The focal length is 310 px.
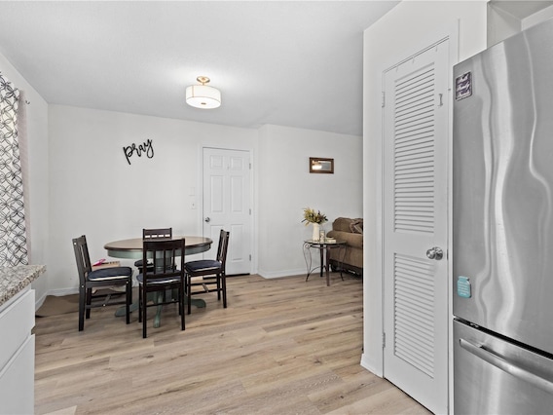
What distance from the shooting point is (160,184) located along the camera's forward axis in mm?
4754

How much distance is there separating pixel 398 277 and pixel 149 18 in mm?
2439

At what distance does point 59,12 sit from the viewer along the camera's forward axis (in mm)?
2171

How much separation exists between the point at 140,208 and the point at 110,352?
243 centimetres

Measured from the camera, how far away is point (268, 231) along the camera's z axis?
5122 mm

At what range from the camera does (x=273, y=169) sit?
5135 mm

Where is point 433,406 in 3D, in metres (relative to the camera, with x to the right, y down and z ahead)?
(0.89, 1.12, 1.73)

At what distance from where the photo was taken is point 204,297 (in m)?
4.03

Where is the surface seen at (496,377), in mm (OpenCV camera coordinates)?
(682, 527, 945)

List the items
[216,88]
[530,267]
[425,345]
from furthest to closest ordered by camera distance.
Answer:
[216,88], [425,345], [530,267]

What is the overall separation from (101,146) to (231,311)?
2.92 meters

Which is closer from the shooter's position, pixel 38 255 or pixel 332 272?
pixel 38 255

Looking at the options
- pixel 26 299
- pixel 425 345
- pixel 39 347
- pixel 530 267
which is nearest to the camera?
pixel 530 267

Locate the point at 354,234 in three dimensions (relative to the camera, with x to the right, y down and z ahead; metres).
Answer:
(1.23, 0.42, 4.83)

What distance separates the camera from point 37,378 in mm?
2213

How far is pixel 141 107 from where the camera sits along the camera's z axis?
426 cm

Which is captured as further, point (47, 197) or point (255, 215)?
point (255, 215)

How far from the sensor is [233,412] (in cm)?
182

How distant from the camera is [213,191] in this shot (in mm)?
5125

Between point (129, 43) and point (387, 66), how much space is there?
2009 millimetres

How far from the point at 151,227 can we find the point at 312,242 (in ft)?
7.91

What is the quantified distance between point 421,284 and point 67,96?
436 centimetres

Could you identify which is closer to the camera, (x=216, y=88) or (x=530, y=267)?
(x=530, y=267)
